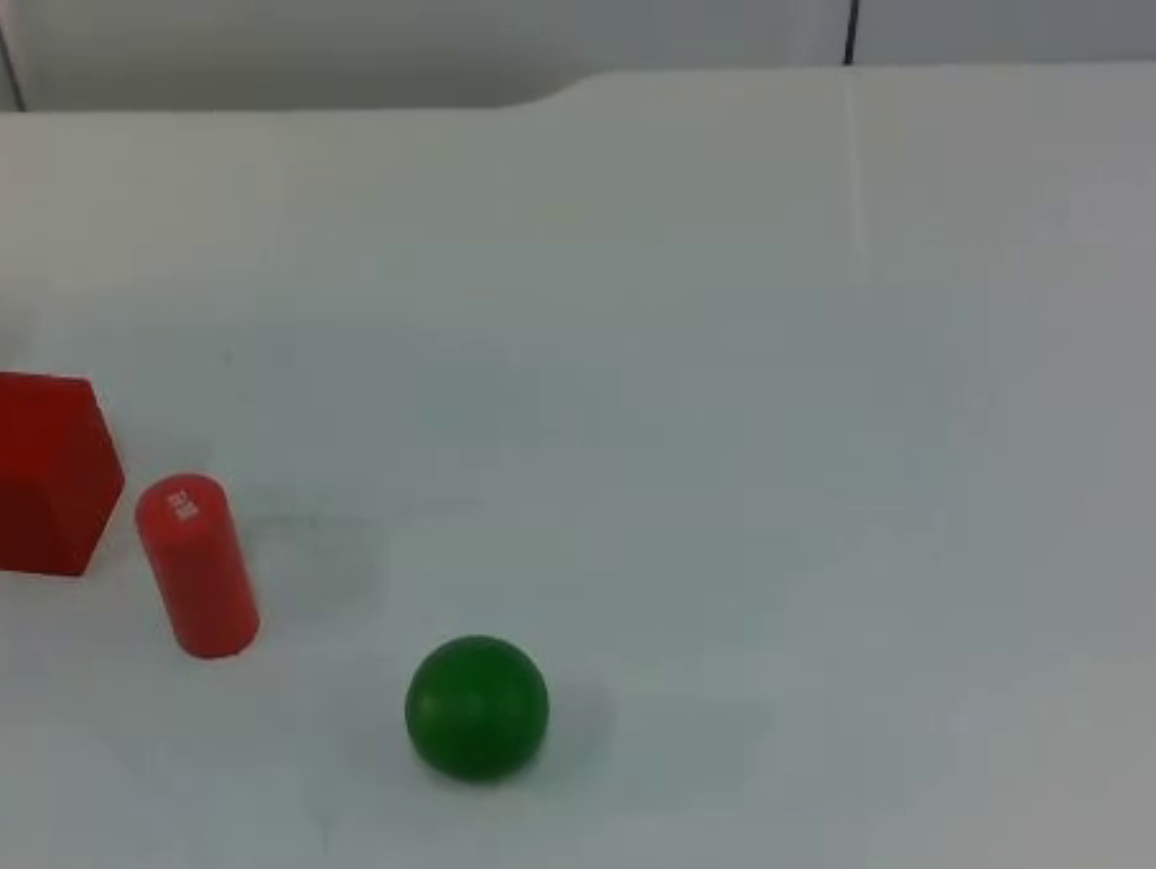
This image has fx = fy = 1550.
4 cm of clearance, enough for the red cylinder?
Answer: yes
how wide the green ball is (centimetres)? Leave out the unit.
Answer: 4.2
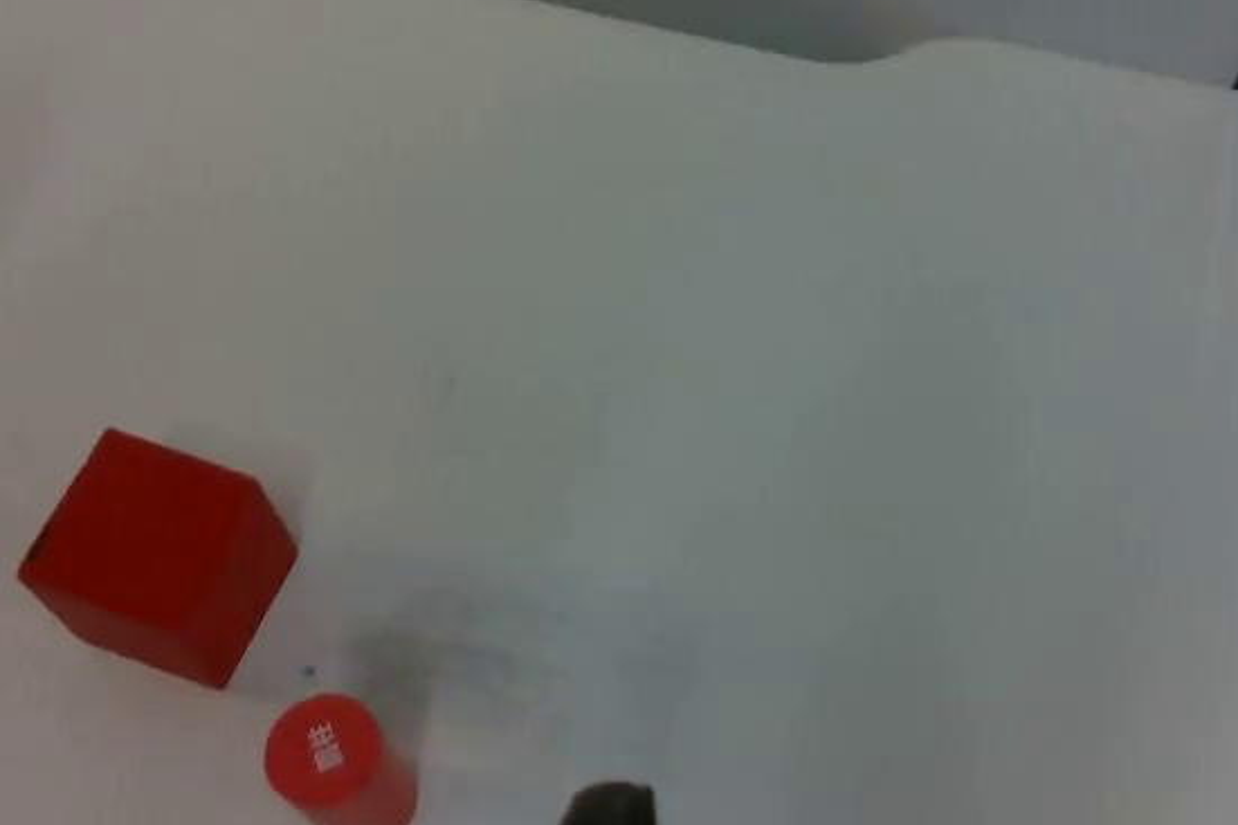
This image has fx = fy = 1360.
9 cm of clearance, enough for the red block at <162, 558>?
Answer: yes
